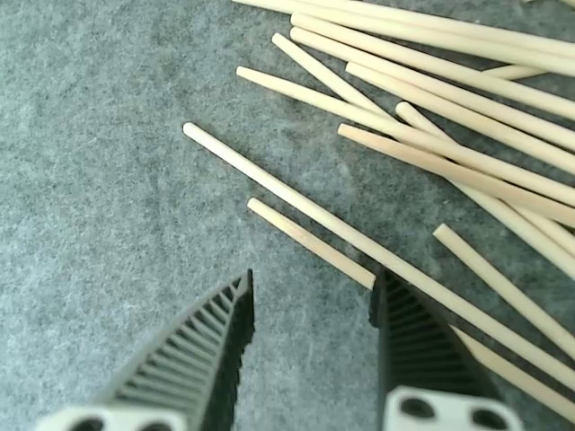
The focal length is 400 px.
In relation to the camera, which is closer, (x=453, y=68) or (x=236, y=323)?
(x=236, y=323)

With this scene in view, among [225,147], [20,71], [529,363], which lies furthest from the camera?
[20,71]

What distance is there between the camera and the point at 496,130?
0.15m

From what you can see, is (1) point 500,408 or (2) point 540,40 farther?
(2) point 540,40

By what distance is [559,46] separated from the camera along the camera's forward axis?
0.15 metres

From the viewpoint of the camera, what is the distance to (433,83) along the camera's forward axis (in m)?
0.15

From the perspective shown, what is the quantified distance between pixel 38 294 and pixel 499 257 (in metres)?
0.20

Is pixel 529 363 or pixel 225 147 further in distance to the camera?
pixel 225 147

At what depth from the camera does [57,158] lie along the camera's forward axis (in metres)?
0.20

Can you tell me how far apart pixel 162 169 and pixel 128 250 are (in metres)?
0.04

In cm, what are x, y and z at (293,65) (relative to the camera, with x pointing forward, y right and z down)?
(17.3, 0.3, -6.4)

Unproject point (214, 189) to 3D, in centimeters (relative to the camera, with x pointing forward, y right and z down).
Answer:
(17.5, -3.1, -1.1)

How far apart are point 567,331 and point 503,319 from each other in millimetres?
20

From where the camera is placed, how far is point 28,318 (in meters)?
0.19

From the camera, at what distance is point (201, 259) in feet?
0.57

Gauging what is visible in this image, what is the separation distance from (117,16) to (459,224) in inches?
7.15

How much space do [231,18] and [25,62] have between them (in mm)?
111

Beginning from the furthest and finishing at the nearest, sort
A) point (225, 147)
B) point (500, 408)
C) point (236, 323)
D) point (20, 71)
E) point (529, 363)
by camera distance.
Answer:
point (20, 71) → point (225, 147) → point (529, 363) → point (236, 323) → point (500, 408)

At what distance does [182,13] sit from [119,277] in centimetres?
12.4

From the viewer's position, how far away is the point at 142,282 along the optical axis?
178 mm

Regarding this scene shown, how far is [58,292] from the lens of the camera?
18.7cm

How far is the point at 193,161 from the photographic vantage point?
7.04 inches

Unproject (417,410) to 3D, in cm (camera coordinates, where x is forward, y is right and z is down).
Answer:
(7.5, 2.4, 3.6)
